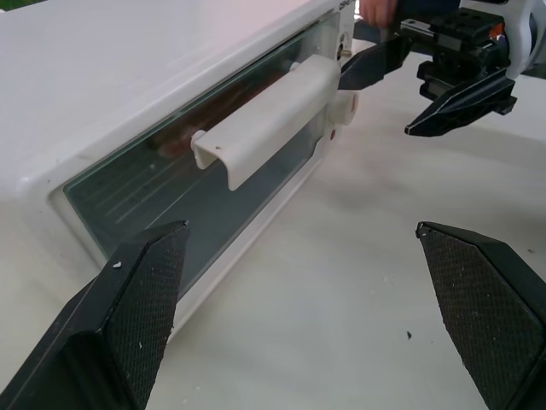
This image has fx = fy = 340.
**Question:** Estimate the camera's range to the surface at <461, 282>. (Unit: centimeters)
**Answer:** ~8.2 centimeters.

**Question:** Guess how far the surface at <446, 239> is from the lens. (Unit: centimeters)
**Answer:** ~8.8 centimeters.

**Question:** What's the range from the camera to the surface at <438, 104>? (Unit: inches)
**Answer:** ~7.9 inches.

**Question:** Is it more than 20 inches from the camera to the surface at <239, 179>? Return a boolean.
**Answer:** False

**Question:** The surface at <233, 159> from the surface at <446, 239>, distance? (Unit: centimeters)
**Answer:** ~11.1 centimeters.

